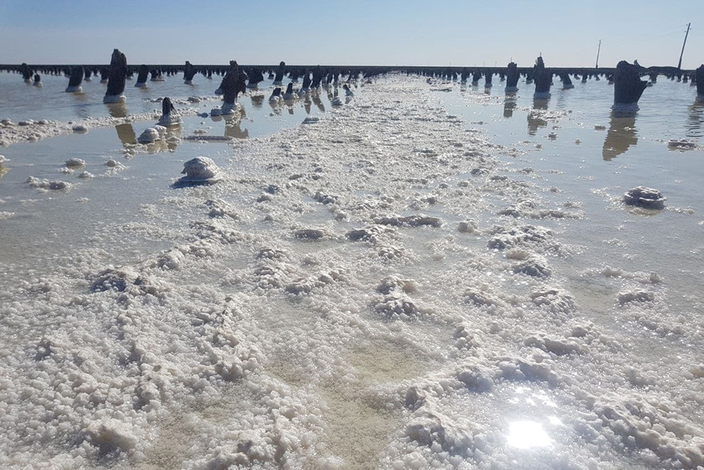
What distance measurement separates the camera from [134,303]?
360 cm

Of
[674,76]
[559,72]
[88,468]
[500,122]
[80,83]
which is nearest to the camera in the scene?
[88,468]

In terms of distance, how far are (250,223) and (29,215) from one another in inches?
123

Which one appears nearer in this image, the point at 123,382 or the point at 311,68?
the point at 123,382

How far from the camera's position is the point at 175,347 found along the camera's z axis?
10.1ft

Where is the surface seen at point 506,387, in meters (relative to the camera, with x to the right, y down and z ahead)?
(1.03, 1.01, 2.75)

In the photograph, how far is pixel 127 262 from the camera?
4434 mm

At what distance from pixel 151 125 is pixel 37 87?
31703 mm

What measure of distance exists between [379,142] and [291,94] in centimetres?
2008

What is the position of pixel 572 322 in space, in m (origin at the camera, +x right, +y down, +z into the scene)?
(1.81, 0.72, 3.40)

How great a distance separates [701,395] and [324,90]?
39429mm

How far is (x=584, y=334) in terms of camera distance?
3.24 m

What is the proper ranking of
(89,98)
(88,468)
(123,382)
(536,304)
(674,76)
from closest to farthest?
1. (88,468)
2. (123,382)
3. (536,304)
4. (89,98)
5. (674,76)

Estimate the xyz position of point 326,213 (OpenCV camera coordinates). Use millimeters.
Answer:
(-380, -312, 6121)

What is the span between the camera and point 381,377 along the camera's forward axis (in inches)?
113

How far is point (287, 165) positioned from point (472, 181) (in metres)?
3.94

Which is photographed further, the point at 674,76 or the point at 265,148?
the point at 674,76

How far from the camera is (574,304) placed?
3660 millimetres

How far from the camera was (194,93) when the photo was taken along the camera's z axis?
32.5 m

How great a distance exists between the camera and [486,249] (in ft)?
15.9

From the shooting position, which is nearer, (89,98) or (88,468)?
(88,468)

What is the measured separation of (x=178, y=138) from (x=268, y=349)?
11649 mm

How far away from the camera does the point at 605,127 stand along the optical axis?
1530 centimetres
